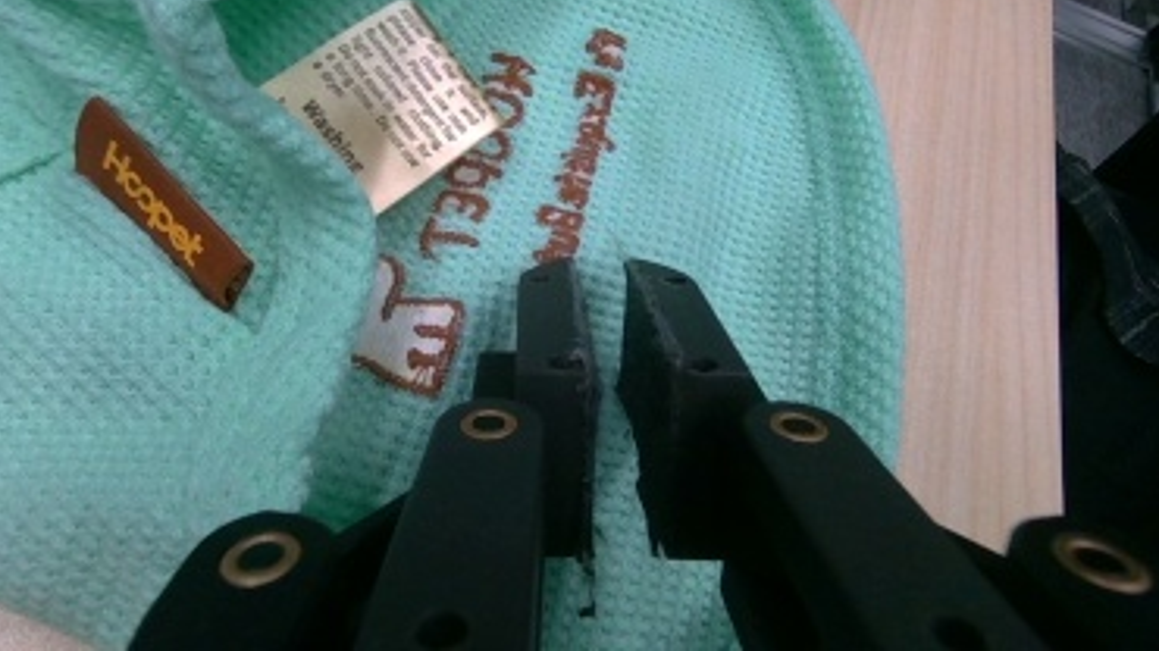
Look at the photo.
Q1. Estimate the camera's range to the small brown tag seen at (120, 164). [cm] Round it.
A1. Roughly 9 cm.

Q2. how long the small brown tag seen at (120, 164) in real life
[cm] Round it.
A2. around 3 cm

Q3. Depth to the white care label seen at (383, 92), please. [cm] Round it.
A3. It's 10 cm away.

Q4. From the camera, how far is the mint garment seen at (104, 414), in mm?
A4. The camera is 83 mm from the mint garment seen at (104, 414).

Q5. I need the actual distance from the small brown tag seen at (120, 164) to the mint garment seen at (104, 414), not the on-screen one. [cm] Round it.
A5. Just about 3 cm.

